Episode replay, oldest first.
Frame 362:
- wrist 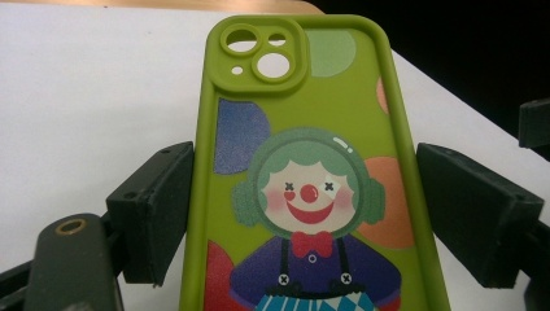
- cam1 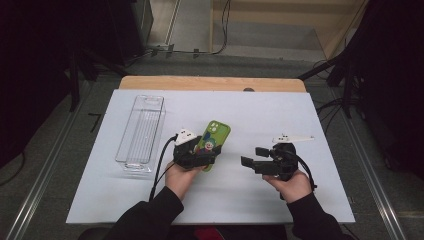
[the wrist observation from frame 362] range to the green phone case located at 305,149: 3.5 inches
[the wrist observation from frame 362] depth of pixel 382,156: 3.5 inches
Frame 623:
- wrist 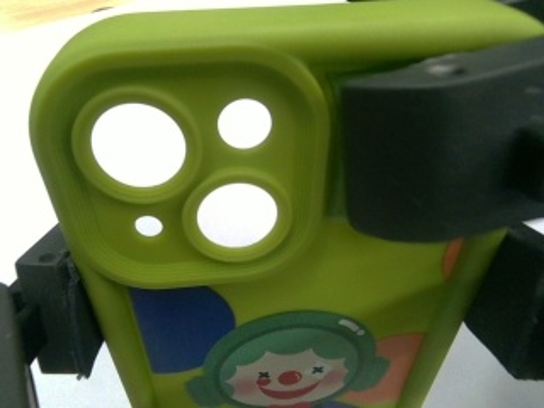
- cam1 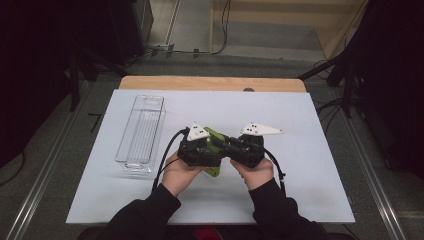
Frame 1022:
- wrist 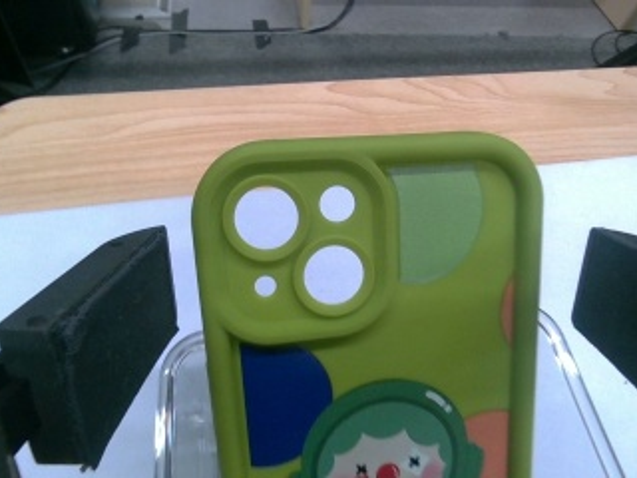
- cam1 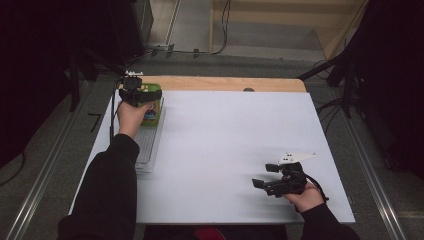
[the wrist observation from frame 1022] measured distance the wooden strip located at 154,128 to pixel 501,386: 9.4 inches
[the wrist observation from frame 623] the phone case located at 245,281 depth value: 2.8 inches
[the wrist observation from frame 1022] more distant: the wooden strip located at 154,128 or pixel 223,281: the wooden strip located at 154,128
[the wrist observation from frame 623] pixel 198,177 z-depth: 2.3 inches
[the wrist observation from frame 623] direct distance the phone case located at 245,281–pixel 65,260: 1.4 inches
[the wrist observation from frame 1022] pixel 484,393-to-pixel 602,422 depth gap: 2.8 inches
